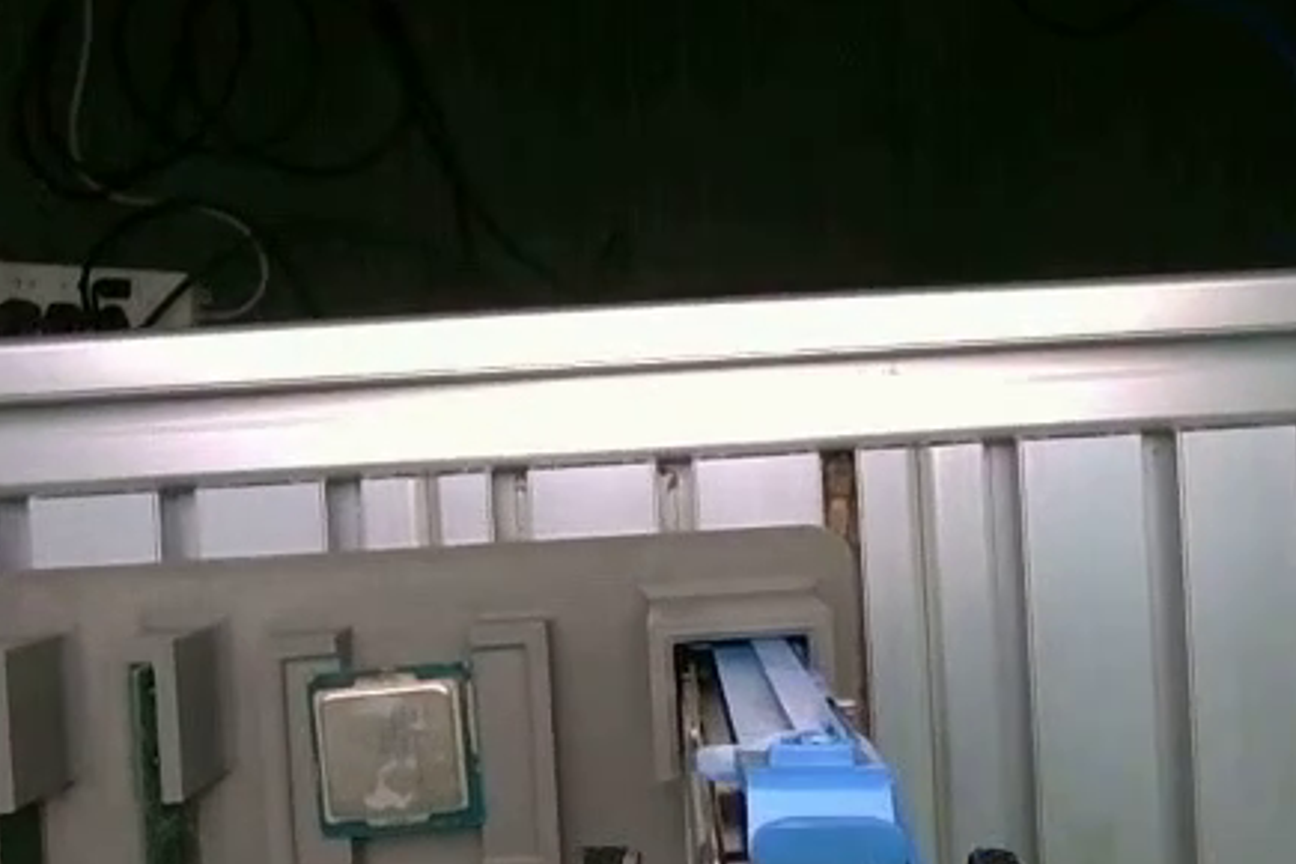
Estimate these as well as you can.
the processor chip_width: 34 mm
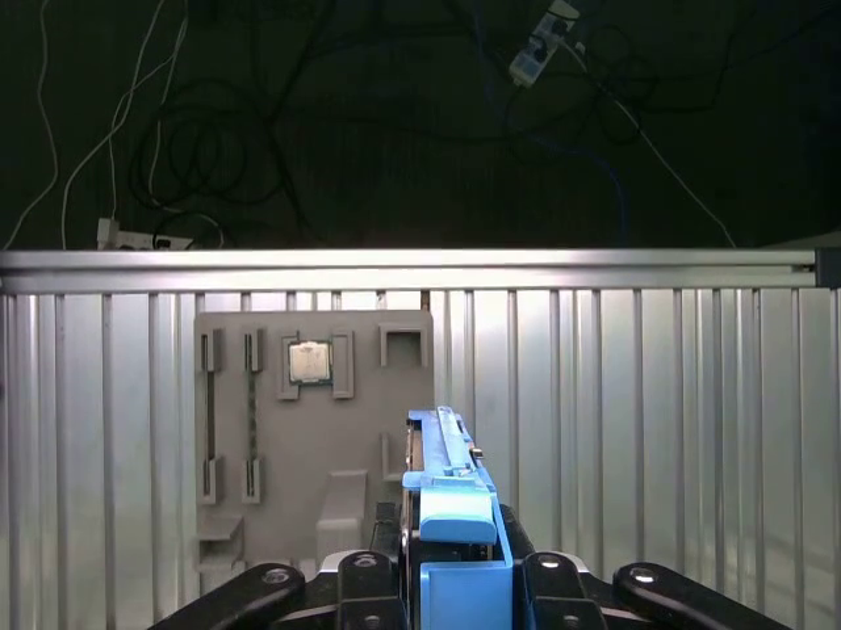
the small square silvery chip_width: 34 mm
